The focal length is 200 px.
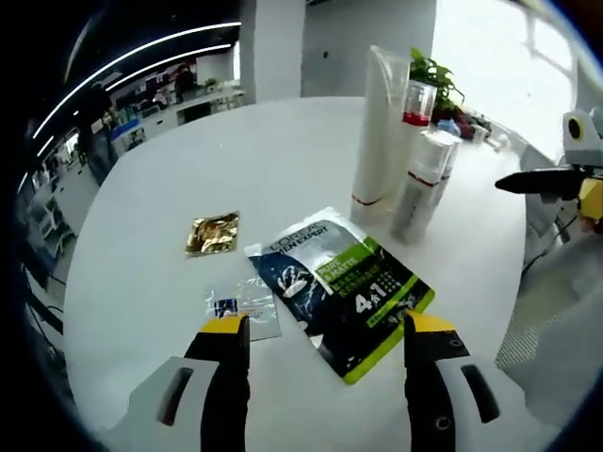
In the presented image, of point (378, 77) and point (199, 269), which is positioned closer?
point (378, 77)

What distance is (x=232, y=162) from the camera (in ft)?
1.114

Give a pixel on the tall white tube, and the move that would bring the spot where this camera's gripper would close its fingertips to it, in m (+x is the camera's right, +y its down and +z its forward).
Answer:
(377,132), offset (0.050, -0.135, 0.025)

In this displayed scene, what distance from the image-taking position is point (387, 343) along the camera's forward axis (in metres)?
0.136

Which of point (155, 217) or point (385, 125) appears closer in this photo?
point (385, 125)

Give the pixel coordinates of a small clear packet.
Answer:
(243,308)

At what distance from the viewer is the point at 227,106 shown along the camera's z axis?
93.72 inches

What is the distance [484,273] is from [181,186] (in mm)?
480

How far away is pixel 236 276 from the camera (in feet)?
0.575

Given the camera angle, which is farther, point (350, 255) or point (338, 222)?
point (338, 222)

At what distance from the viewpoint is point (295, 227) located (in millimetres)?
222

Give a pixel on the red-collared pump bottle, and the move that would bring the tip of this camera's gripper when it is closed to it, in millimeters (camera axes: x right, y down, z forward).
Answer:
[414,122], offset (97, -161, 40)

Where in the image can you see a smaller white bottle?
[426,184]

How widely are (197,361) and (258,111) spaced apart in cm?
86.0

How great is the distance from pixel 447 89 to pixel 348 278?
3.325 ft

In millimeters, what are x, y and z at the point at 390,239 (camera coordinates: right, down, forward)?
(79, 8, 217)

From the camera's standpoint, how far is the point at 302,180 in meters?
0.294

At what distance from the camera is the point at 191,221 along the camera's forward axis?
0.224 m

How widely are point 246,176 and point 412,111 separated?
257 mm

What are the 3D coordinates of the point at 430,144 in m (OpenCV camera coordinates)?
(0.089, -0.072, 0.134)

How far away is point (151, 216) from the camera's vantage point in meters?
0.230

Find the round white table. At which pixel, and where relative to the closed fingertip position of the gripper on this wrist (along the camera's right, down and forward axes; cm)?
(283, 160), offset (-6.6, -18.0, 21.8)

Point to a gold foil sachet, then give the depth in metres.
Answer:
(212, 234), 0.211 metres
